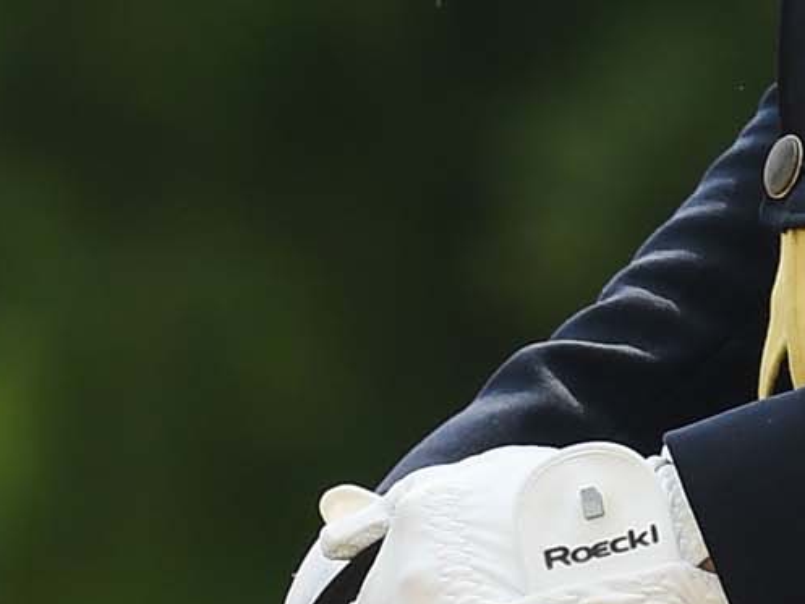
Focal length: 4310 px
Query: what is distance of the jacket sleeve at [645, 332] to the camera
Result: Roughly 173.4 cm from the viewpoint.
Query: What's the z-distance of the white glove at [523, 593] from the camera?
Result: It's about 137.2 cm away.
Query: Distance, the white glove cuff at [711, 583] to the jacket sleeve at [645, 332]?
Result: They're about 39.0 cm apart.
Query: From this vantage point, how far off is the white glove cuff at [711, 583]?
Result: Somewhere near 135.5 cm.
